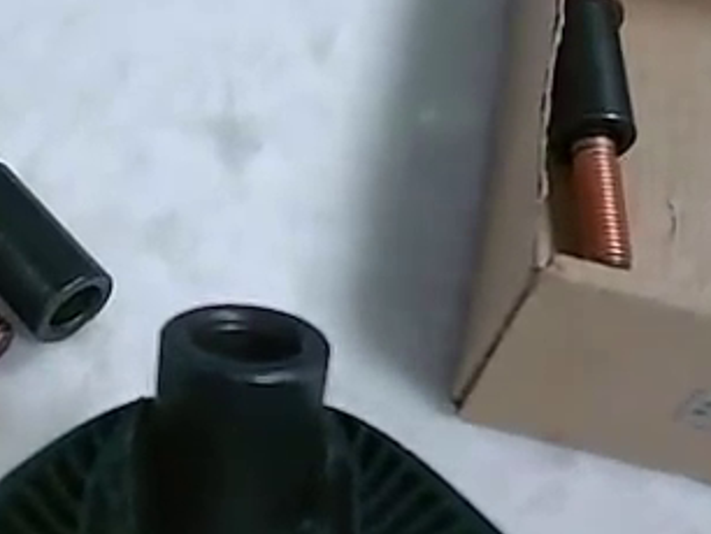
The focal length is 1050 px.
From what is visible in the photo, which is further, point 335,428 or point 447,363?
point 447,363

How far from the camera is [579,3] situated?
0.710 ft

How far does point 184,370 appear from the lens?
11.2 centimetres

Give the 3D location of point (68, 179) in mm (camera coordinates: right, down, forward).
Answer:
(-57, -17, 204)

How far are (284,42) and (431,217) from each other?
5.5 cm

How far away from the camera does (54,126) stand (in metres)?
0.212

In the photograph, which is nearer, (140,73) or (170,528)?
(170,528)

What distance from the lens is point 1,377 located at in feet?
0.578

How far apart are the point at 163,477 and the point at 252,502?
0.42 inches

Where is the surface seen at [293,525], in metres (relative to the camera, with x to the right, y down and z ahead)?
(-0.007, 0.029, 0.120)

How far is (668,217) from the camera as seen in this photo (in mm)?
209

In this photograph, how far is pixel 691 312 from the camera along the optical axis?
0.144 meters

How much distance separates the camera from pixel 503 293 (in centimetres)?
16.4

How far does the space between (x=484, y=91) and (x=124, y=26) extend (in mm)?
79

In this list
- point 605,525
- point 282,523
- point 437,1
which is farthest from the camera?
point 437,1

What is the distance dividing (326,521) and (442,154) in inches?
4.42

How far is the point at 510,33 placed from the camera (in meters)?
0.227

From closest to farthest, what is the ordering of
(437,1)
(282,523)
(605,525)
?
(282,523), (605,525), (437,1)

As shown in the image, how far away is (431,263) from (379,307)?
0.014m

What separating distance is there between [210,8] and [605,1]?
0.083 meters

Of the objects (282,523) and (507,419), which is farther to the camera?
(507,419)

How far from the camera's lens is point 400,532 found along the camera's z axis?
0.107 m

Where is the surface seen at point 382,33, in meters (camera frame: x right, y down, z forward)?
(0.006, -0.051, 0.233)
